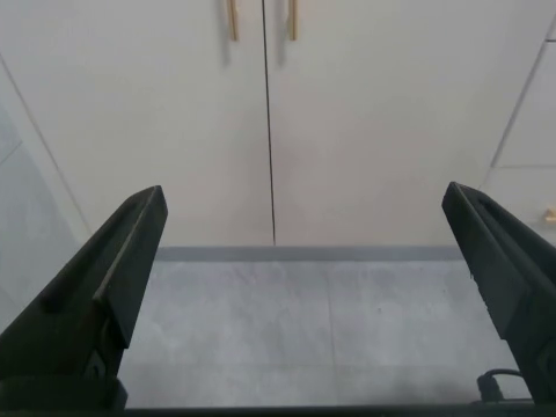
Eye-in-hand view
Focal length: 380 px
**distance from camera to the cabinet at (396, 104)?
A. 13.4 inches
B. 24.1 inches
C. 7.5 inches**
B

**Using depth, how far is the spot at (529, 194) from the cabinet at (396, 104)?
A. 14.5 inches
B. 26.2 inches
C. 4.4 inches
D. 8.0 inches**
A

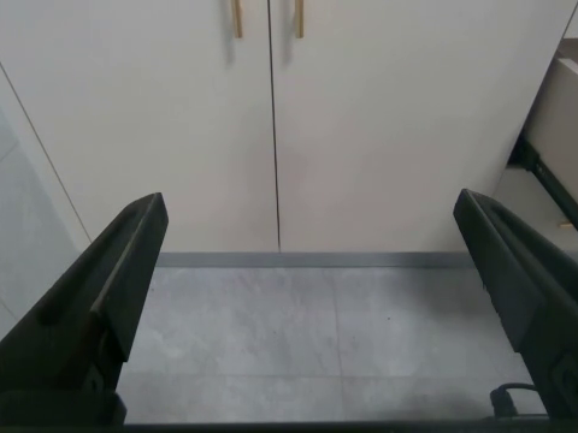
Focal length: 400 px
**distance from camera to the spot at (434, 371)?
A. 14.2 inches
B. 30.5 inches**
B

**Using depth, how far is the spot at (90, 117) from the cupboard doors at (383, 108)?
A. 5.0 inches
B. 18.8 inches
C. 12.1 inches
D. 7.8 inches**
B

